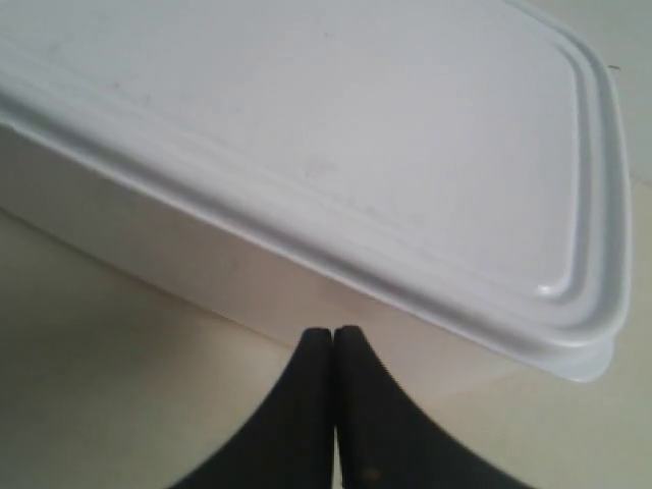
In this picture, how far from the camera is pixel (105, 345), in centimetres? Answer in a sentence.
The distance between the camera and pixel (105, 345) comes out to 15.4 cm.
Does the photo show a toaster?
nope
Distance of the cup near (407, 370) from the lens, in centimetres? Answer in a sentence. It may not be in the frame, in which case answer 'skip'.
skip
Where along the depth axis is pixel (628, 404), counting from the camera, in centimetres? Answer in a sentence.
Along the camera's viewing axis, pixel (628, 404) is 20.2 cm out.
